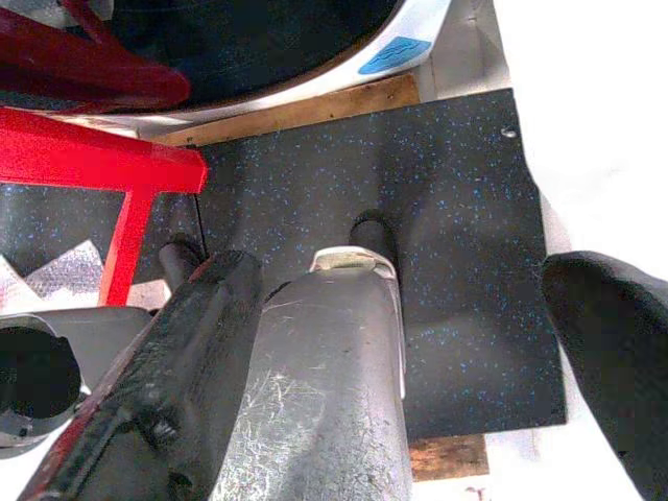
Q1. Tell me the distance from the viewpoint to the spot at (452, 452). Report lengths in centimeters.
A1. 67.8 cm

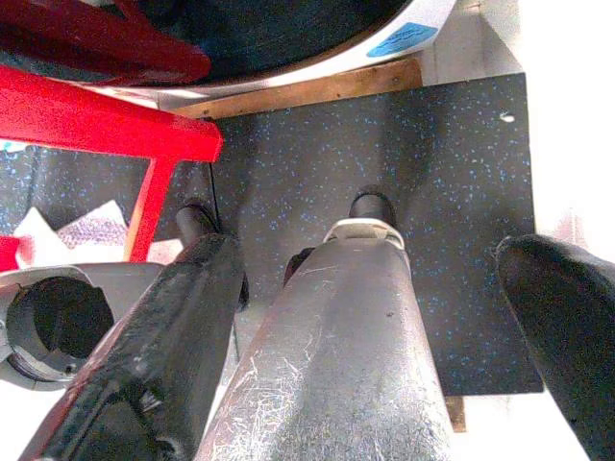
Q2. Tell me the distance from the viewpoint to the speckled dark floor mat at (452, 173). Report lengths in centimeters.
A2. 56.5 cm

